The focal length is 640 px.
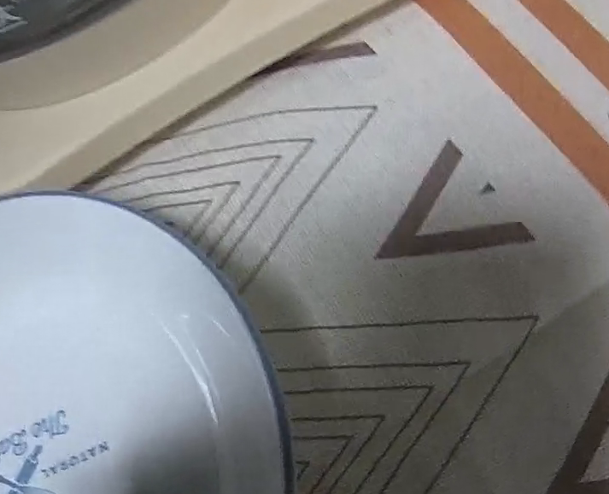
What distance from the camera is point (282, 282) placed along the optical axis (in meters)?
0.187

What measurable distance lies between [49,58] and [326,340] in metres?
0.120

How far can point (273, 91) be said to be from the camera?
8.49 inches

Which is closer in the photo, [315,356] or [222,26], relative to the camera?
[315,356]

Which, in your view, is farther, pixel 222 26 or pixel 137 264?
pixel 222 26

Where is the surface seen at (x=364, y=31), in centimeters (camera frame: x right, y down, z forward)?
(2.3, -7.8, 22.1)

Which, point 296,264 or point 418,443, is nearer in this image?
point 418,443

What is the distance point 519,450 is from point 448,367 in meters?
0.030

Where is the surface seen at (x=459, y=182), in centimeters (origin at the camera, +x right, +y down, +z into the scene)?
(4.8, -2.1, 19.1)

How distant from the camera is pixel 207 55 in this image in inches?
7.88

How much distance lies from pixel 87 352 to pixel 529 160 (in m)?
0.149

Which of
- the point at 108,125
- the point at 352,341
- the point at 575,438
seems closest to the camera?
the point at 575,438

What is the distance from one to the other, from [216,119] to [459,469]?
136mm

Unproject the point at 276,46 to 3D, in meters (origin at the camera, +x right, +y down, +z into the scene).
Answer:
(-0.007, -0.067, 0.206)

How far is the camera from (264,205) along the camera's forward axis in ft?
0.650

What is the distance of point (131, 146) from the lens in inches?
8.15

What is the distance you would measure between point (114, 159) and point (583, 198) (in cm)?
15.6

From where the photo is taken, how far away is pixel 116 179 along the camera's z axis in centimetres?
21.4

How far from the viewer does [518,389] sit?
0.162 m

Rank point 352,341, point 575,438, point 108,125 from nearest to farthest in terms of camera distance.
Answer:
point 575,438
point 352,341
point 108,125

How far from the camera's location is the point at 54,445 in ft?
0.578

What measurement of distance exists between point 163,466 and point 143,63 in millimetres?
128

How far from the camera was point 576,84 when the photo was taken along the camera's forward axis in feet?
0.654
